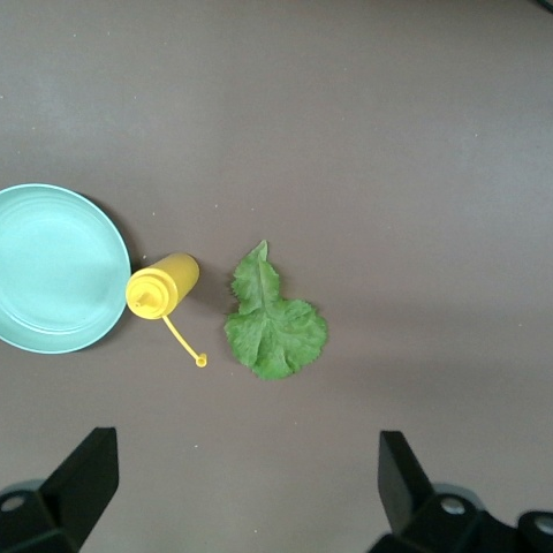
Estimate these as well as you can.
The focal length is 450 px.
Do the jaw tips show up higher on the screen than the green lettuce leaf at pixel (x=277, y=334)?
No.
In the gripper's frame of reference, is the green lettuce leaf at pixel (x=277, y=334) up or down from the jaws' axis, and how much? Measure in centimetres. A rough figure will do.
5 cm down.
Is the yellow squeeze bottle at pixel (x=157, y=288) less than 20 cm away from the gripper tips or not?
No.
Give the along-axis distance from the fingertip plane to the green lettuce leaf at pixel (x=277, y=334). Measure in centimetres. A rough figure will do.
38 cm.
